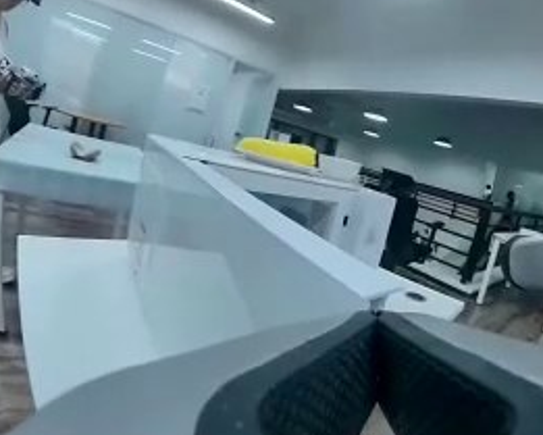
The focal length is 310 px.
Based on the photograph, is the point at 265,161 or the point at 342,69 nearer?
the point at 265,161

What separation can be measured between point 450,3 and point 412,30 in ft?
2.037

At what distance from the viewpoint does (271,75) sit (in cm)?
584.2

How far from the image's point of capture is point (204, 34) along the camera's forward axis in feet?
16.501

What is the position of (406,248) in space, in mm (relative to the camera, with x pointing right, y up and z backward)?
(1060, -279, -2371)

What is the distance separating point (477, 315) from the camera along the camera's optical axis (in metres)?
2.412

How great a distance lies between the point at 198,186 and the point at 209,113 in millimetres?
5640

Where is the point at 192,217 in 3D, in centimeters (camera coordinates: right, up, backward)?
(-7.5, -0.1, -31.2)

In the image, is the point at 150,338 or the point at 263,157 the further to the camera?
the point at 263,157

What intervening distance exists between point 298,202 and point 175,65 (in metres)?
5.245

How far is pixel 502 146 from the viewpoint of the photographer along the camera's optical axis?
3954 mm

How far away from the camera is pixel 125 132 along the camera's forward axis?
496.2 cm

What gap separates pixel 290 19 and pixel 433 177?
157.14 inches

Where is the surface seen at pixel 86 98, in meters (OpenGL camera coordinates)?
(-2.867, 1.635, -4.513)

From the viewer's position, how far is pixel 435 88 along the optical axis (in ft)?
10.318

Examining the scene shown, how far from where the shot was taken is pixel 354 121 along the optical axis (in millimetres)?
5466

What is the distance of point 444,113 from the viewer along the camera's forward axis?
437.4 centimetres

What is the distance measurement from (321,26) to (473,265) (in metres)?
4.565

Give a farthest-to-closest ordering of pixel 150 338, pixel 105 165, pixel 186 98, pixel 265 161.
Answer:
pixel 186 98
pixel 105 165
pixel 265 161
pixel 150 338

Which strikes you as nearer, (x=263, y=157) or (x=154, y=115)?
(x=263, y=157)

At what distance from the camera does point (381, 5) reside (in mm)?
3729

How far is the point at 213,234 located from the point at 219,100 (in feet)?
18.980

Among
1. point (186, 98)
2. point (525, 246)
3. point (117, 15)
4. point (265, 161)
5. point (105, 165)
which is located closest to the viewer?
point (525, 246)
